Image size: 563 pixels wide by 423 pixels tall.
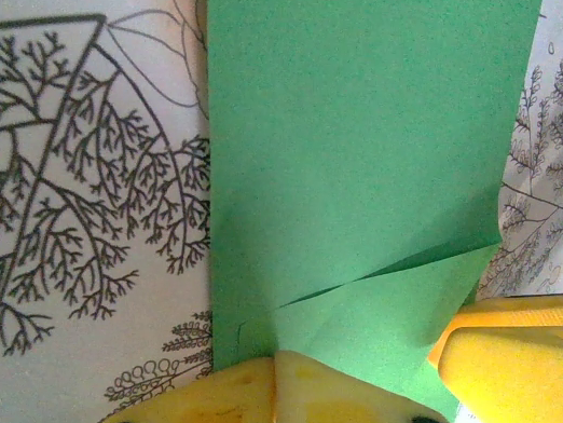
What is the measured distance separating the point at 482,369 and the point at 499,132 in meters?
0.063

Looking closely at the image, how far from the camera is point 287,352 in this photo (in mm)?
89

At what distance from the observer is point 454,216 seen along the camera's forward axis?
117mm

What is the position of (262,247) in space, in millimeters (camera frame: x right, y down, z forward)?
(-4, 7, 80)

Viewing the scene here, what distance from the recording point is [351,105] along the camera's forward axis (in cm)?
8.2

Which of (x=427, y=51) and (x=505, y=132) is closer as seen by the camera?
(x=427, y=51)

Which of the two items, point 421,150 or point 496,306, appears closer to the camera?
point 421,150

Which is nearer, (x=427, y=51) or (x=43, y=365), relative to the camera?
(x=43, y=365)

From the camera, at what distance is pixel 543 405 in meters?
0.093

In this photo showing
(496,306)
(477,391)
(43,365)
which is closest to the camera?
(43,365)

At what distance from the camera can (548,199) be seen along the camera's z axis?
153mm

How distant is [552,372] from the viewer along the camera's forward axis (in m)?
0.093

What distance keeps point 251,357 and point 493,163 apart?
0.283ft

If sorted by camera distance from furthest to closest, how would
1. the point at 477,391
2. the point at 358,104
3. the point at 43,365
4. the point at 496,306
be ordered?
the point at 496,306 → the point at 477,391 → the point at 358,104 → the point at 43,365

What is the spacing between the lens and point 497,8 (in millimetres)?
101

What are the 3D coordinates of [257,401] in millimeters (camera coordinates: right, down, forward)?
(-4, 32, 69)

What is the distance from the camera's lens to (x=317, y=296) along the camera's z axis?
9.4 centimetres

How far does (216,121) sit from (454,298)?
3.91 inches

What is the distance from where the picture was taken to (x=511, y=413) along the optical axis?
0.321ft

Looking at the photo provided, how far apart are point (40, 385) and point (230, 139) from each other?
4.9 cm

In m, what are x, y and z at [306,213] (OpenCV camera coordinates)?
(0.005, 0.000, 0.084)

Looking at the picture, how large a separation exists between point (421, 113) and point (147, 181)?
0.064 meters

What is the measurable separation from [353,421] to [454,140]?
7.2 cm
